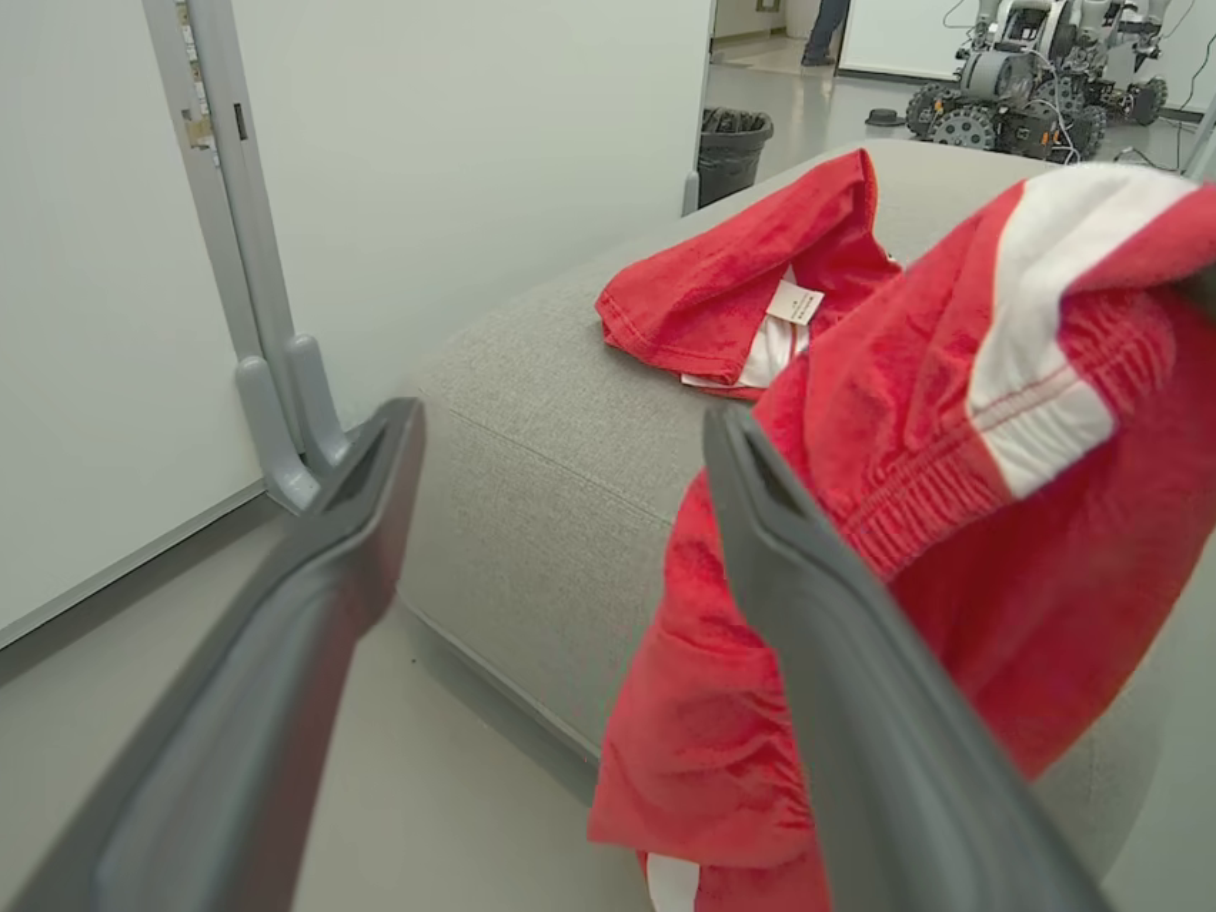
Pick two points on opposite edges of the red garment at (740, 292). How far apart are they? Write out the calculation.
True span ≈ 17.6 cm
Endpoints: (630, 352), (871, 223)
Apparent span = sqrt((871 - 630)^2 + (352 - 223)^2) = 273 px
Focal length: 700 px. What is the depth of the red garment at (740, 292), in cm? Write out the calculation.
Depth = focal length * true span / apparent span = 700 * 17.6 / 273 = 45.1 cm
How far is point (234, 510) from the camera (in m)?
0.908
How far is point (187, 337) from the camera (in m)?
0.720
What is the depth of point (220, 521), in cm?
89.3
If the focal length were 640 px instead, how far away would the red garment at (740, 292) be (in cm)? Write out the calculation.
Depth = focal length * true span / apparent span = 640 * 17.6 / 273 = 41.3 cm
